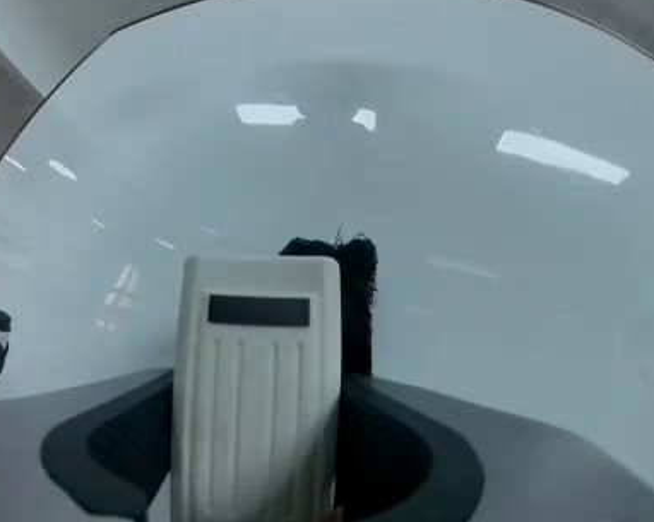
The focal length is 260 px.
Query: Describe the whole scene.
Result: A gripper with dark jaws holds a white eraser with a ridged body and a fuzzy black pad in front of a glossy whiteboard. The board fills most of the view and shows bright reflections of lights. Part of a small dark and white object shows at the left edge.
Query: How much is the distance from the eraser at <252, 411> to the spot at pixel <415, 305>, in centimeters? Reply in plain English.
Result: Close to 9 centimeters.
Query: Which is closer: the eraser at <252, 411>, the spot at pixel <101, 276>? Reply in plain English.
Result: The eraser at <252, 411> is in front.
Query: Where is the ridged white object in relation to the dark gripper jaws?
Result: Between the jaws
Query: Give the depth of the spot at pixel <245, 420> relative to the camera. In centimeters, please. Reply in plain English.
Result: Estimated at 7 centimeters.
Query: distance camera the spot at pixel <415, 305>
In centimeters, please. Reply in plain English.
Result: Maybe 12 centimeters.
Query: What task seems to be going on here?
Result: Wiping a whiteboard
